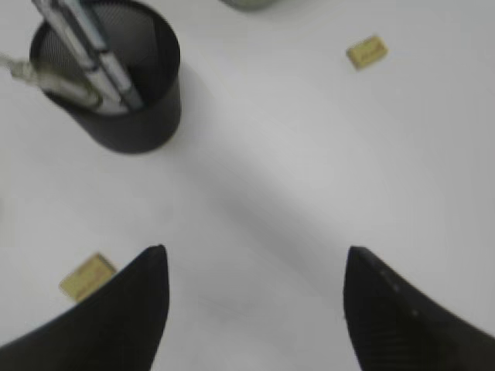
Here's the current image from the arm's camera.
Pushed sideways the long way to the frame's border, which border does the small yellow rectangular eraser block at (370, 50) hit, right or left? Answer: Left.
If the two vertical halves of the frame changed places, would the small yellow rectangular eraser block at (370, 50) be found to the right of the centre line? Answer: No.
